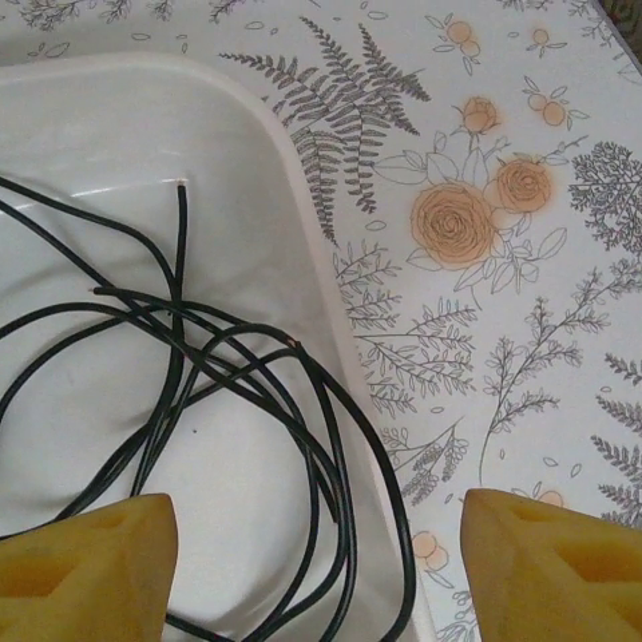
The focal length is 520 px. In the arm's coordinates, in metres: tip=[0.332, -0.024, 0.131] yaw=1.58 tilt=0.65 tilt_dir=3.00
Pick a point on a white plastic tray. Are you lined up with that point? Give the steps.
White plastic tray: at (308, 254)
Where the gripper would land if lowered straight down: (285, 470)
Gap right in the picture ≈ 0.004 m
Gap up in the picture ≈ 0.067 m
Picture right, in the arm's axes = (cos(yaw), sin(yaw)) = (cos(1.58), sin(1.58)) = (-0.009, 1.000)
Picture up, in the arm's axes = (-sin(yaw), cos(yaw)) = (-1.000, -0.009)
Move = gap right × picture right + gap up × picture up = 0.004 × (-0.009, 1.000) + 0.067 × (-1.000, -0.009) = (-0.067, 0.003) m
Target = tip + move = (0.332, -0.024) + (-0.067, 0.003) = (0.265, -0.021) m
Length of the move = √((-0.067)² + 0.003²) = 0.067 m
Lined up (within 0.02 m)? 0.067 ≥ 0.02, so no
